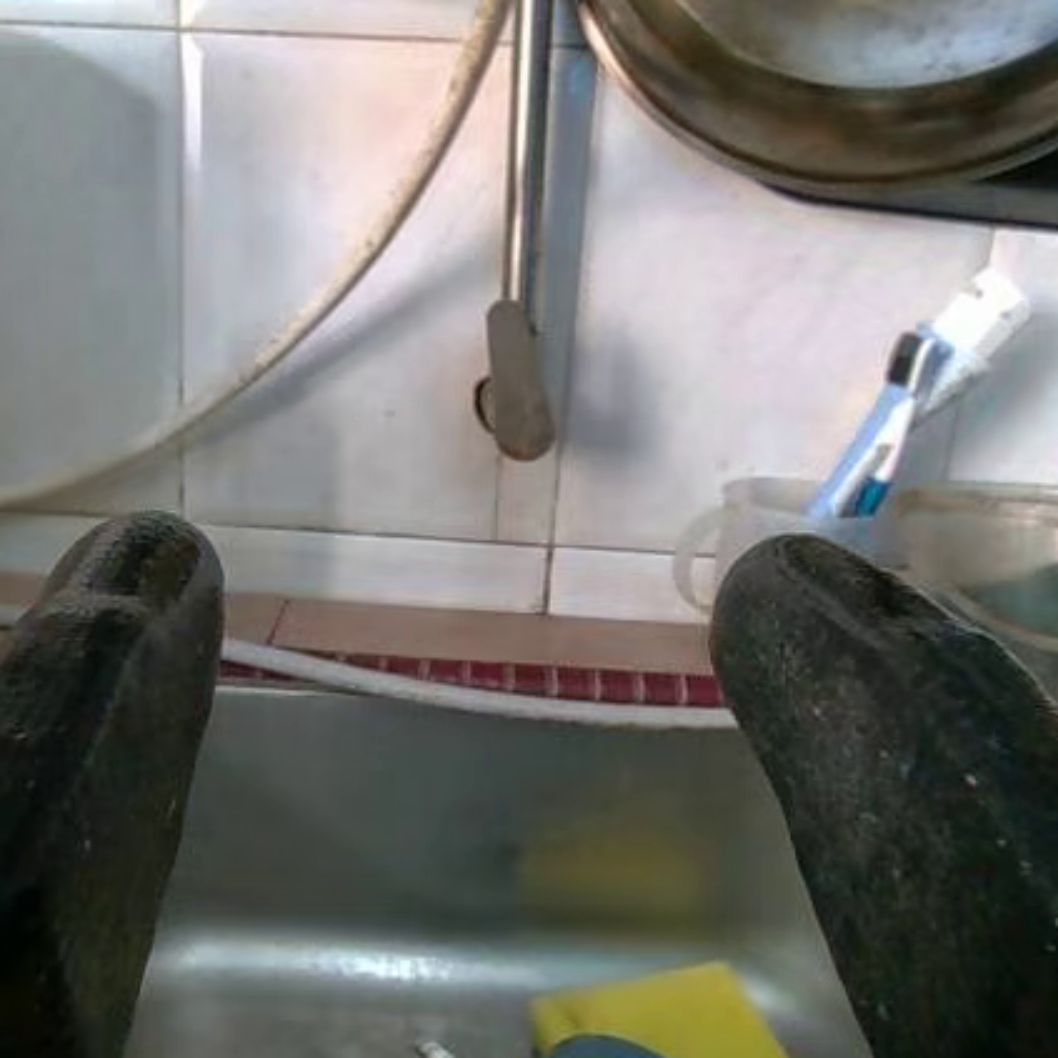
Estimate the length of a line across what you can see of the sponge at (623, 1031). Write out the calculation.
Physical size ≈ 10.2 cm
Opposite edges: (536, 1031), (771, 1031)
Size in the image = 771 - 536 = 235 px
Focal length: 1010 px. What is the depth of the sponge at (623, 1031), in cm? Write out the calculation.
Distance = focal length * physical size / size in the image = 1010 * 10.2 / 235 = 43.8 cm
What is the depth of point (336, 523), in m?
0.528
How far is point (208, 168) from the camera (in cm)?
48.7
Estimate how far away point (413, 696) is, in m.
0.450
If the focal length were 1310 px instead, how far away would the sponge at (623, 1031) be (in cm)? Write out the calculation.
Distance = focal length * physical size / size in the image = 1310 * 10.2 / 235 = 56.9 cm
